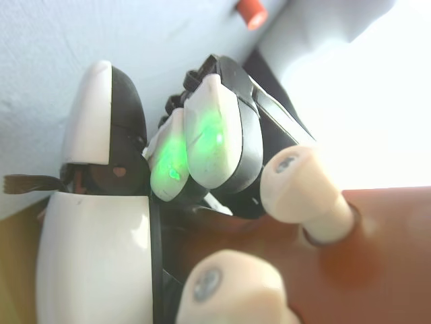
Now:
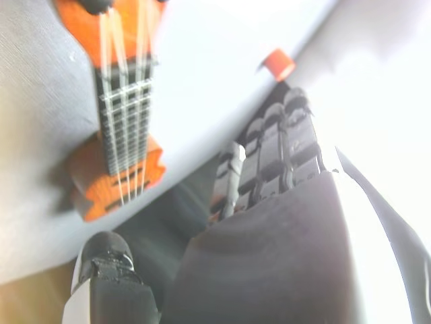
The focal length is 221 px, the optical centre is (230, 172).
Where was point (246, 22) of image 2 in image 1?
out of view
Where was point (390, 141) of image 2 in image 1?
[352, 116]
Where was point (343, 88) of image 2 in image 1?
[314, 57]
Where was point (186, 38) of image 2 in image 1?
out of view
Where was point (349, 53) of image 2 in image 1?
[322, 19]
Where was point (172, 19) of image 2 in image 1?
out of view
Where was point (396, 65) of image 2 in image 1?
[364, 33]
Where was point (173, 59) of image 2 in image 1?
out of view
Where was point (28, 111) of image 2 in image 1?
out of view
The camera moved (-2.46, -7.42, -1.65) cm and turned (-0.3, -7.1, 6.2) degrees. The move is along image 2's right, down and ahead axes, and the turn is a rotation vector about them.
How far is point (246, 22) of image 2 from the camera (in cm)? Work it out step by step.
Same point in image 1: out of view, so can't triangulate
Estimated depth ≈ 19.9 cm
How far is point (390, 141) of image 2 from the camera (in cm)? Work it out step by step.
Same point in image 1: (352, 116)
Lens distortion: small
With the camera's turn undone = (352, 116) rotated by (0.3, 7.1, -6.2) degrees = (383, 95)
Parallax in y = 95 - 141 = -46 px
Pixels from centre = 95 - 172 = -77 px
Depth = (focal length · move down - pixels from centre · move ahead) / parallax = (221 · (-7.42) - (-77) · (-1.65)) / (-46) = (-1639.82 - 127.05) / (-46) = -1766.87 / (-46) = 38.4 cm
